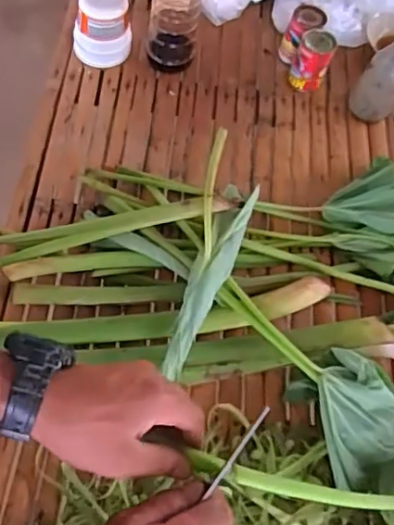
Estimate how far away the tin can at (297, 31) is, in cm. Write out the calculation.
Opposite edges: (323, 11), (279, 60)
True span ~ 10.8 cm
Span in pixels = sqrt((323 - 279)**2 + (60 - 11)**2) = 66 px
Focal length ~ 580 px
Depth = focal length * true span / span in pixels = 580 * 10.8 / 66 = 94.9 cm
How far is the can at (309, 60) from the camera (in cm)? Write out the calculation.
Opposite edges: (325, 29), (299, 92)
True span ~ 10.7 cm
Span in pixels = sqrt((325 - 299)**2 + (92 - 29)**2) = 68 px
Depth = focal length * true span / span in pixels = 580 * 10.7 / 68 = 91.3 cm
